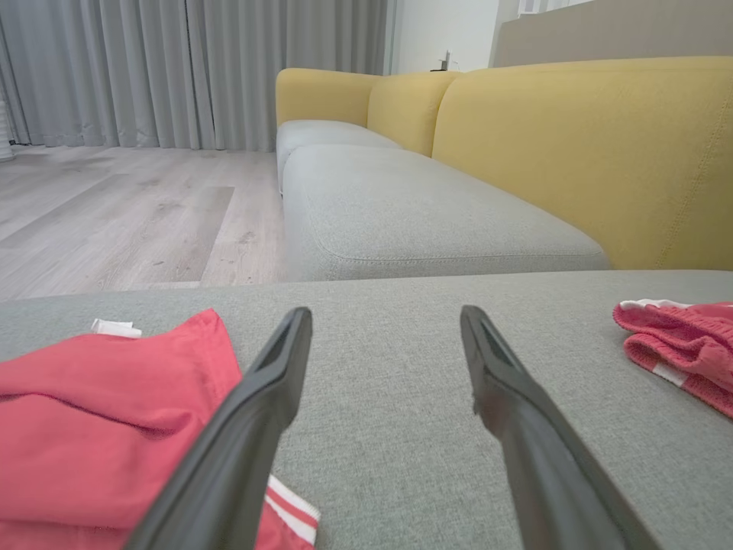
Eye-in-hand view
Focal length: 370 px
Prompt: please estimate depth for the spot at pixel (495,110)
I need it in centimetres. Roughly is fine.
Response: 113 centimetres

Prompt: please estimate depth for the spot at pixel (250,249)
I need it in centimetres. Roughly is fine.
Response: 138 centimetres

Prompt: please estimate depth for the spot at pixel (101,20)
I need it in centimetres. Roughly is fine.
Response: 279 centimetres

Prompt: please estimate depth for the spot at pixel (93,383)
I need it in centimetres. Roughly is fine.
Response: 18 centimetres

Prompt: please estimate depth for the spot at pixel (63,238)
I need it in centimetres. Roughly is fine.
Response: 138 centimetres

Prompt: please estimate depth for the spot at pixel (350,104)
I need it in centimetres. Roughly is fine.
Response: 257 centimetres

